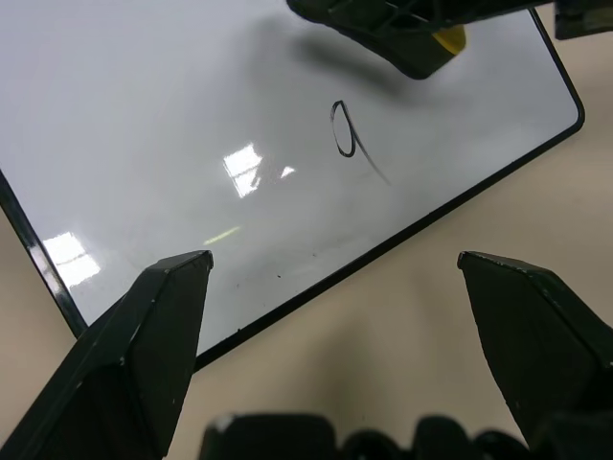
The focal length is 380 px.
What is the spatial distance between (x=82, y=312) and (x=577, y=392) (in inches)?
5.41

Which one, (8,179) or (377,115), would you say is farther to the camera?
(377,115)

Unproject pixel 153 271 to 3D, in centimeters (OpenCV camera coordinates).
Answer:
(-3.2, 0.8, 7.8)

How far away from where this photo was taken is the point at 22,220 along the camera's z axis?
0.126 m

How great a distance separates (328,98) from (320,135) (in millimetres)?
18

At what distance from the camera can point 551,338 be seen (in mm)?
68

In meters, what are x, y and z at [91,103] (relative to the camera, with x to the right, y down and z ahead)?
(-0.080, -0.048, 0.140)

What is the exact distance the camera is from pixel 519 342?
77 millimetres

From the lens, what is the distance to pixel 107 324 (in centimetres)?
6.4

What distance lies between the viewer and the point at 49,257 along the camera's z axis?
0.415 ft

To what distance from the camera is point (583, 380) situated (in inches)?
2.41

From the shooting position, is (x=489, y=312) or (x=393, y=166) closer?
(x=489, y=312)

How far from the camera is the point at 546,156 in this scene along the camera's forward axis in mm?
204

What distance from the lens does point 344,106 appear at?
0.562ft

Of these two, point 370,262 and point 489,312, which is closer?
point 489,312

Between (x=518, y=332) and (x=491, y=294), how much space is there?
0.043ft

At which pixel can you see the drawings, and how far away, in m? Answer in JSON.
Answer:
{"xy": [347, 134], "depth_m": 0.170}

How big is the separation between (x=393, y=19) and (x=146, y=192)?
10.6 cm
